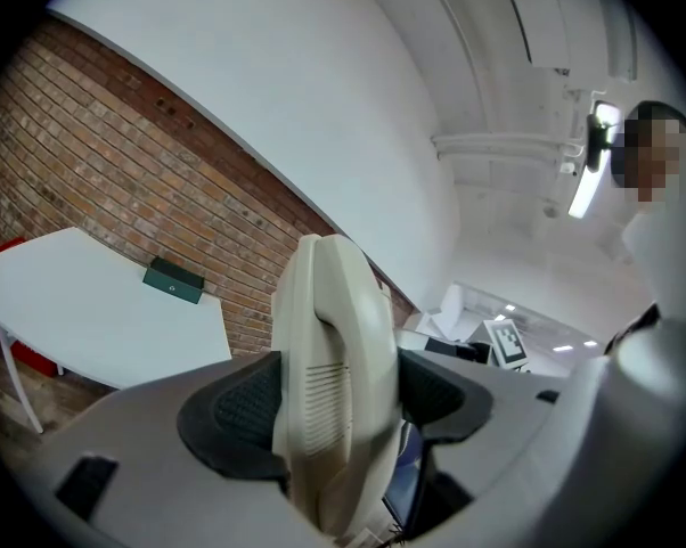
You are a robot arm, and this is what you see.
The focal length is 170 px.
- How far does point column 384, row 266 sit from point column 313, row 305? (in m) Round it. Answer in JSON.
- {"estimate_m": 1.4}
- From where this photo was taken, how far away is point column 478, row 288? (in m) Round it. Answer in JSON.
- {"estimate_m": 2.4}
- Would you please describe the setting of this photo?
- It is an indoor room with a brick wall, white upper walls and ceiling lights.
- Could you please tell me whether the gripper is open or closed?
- The gripper is closed around an object, with a jaw on each side of it.
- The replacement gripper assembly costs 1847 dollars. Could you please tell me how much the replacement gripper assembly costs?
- It costs 1847 dollars.
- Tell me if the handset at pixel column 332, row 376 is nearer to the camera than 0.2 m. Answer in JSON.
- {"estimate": true}
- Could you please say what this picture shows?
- A gripper with dark pads holds a cream-coloured telephone in a room with a brick wall, a white table with a dark green box on it, and a person partly visible at the right.
